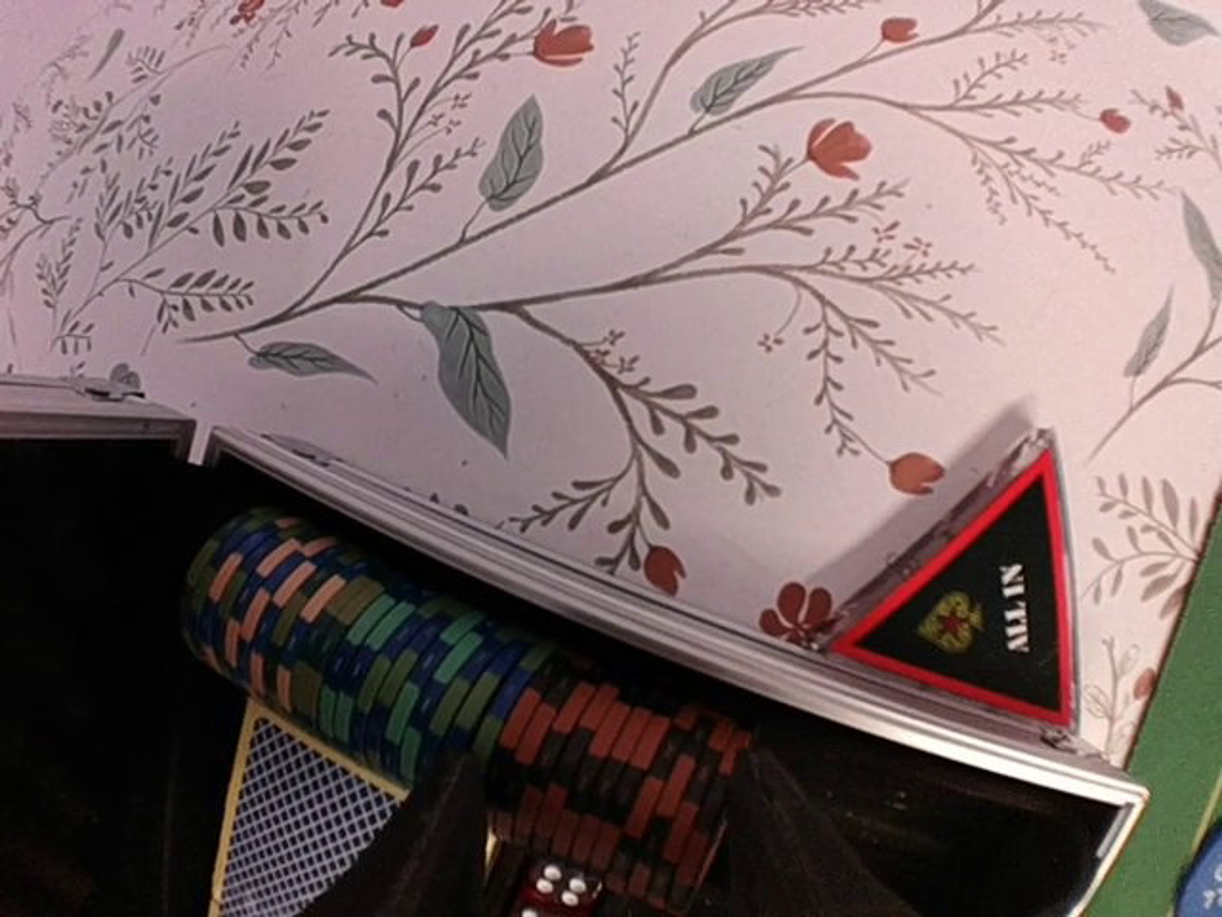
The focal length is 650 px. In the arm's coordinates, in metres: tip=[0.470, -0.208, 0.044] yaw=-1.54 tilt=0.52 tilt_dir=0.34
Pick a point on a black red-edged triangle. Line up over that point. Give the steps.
Black red-edged triangle: at (978, 629)
Where the gripper would land: (608, 779)
Error right in the picture ≈ 0.070 m
Error up in the picture ≈ 0.017 m
Picture right, in the arm's axes = (cos(yaw), sin(yaw)) = (cos(-1.54), sin(-1.54)) = (0.031, -1.000)
Picture up, in the arm's axes = (-sin(yaw), cos(yaw)) = (1.000, 0.031)
Move = error right · picture right + error up · picture up = 0.070 · (0.031, -1.000) + 0.017 · (1.000, 0.031) = (0.019, -0.069) m
Target = tip + move = (0.470, -0.208) + (0.019, -0.069) = (0.489, -0.277) m
Length of the move = √(0.019² + (-0.069)²) = 0.072 m
Lined up before the move (within 0.02 m)? 0.072 ≥ 0.02, so no
